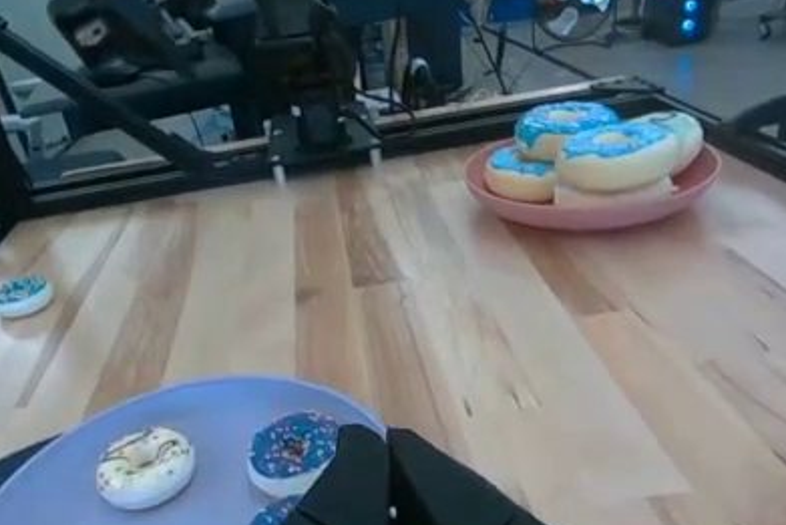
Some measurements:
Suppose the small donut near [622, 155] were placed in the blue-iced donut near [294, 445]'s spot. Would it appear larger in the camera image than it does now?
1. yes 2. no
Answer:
1
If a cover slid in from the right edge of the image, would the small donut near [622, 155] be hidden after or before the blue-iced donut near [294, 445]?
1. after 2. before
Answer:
2
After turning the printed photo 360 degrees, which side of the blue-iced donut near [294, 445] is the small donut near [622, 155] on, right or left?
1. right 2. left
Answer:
1
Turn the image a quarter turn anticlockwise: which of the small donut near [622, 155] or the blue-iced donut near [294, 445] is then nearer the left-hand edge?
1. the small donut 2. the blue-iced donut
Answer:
1
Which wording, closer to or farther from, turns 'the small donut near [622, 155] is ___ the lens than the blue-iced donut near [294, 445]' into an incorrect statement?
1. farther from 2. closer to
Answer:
2
